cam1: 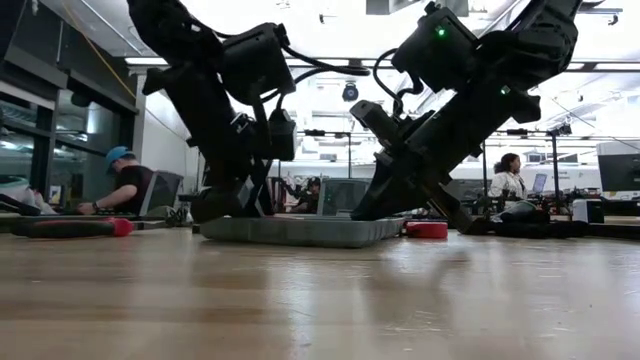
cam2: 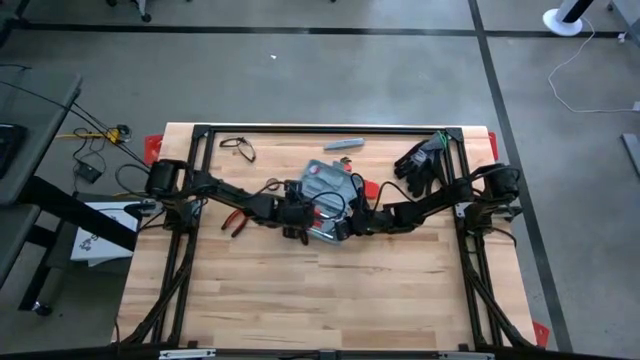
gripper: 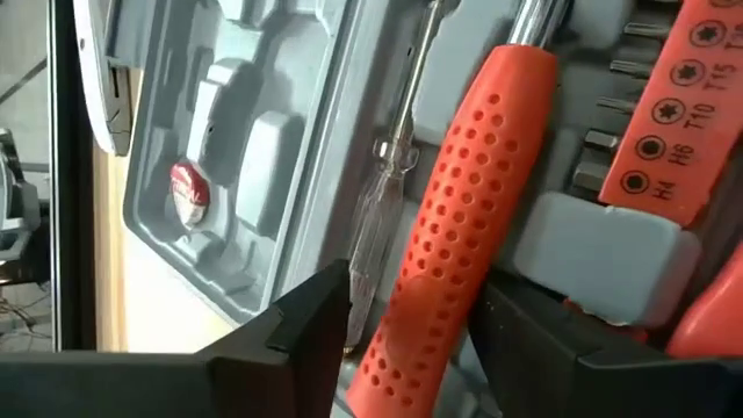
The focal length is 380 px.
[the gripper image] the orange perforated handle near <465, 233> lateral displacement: Right 11 millimeters
